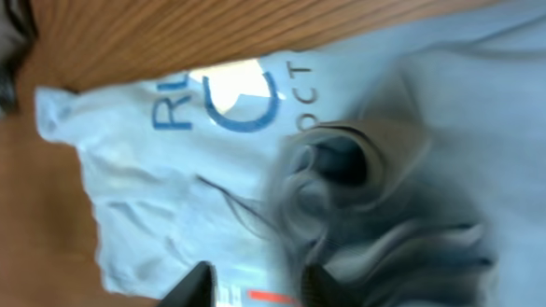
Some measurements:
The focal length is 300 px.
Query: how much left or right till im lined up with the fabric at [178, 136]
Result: left by 6.0 cm
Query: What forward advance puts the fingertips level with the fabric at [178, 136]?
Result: 14.3 cm
